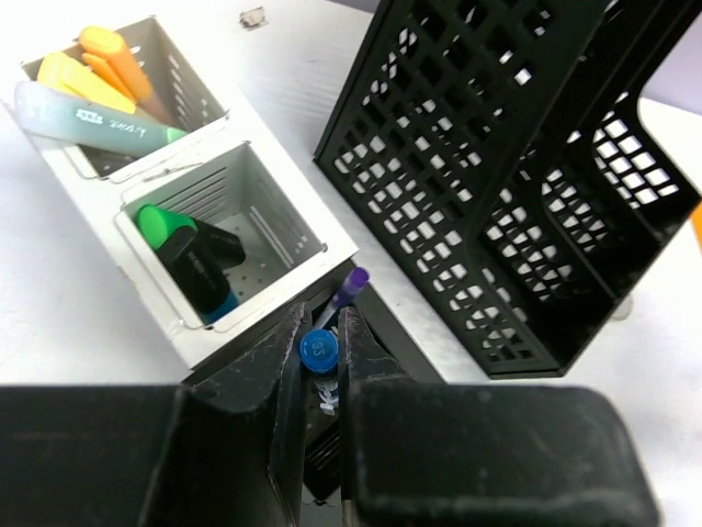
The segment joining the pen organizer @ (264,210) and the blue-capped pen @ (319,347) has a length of 18.8cm.
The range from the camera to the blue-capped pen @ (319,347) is 11.1cm.
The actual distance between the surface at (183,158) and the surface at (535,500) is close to 23.0cm.
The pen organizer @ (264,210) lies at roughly 28.3cm from the camera.
